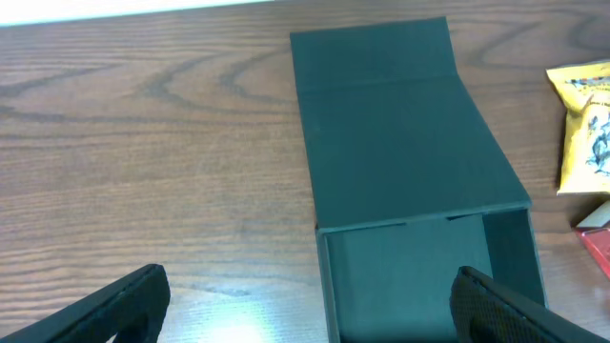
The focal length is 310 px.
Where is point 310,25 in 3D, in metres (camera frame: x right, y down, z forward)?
(0.003, -0.184, 0.387)

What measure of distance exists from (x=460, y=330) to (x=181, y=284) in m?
0.327

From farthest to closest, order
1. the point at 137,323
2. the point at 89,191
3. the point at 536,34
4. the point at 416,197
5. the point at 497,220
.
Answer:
the point at 536,34
the point at 89,191
the point at 497,220
the point at 416,197
the point at 137,323

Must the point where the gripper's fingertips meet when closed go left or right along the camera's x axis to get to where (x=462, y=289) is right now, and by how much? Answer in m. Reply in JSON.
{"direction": "right", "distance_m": 0.046}

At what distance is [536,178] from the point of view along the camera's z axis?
1.212 ft

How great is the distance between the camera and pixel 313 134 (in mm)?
337

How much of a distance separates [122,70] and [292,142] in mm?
227

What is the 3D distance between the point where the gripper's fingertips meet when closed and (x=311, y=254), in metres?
0.264

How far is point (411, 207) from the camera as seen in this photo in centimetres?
28.0

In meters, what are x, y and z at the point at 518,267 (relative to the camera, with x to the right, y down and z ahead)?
(0.210, 0.095, 0.305)

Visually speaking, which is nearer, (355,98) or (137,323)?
(137,323)

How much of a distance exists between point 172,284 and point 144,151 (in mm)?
157

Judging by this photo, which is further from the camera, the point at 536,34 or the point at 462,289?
the point at 536,34

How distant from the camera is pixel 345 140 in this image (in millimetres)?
329

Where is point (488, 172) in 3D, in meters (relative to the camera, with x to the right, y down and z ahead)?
(0.175, 0.001, 0.298)

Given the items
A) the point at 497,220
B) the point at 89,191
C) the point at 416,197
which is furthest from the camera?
the point at 89,191

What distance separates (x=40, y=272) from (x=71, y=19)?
30.5 cm

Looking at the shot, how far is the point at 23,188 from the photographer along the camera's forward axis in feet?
1.166

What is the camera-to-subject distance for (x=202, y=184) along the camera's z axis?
0.360 meters

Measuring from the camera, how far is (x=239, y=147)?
0.366m

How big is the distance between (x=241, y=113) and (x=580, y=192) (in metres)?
0.418

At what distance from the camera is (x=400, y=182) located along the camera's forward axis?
295 millimetres

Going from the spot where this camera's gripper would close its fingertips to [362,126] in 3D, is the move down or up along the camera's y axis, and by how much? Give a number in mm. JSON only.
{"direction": "up", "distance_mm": 84}

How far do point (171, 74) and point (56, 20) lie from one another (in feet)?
0.532

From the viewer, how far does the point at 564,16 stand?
1.303 feet

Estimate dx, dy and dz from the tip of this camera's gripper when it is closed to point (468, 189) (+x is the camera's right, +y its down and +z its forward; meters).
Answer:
(0.152, -0.018, 0.194)
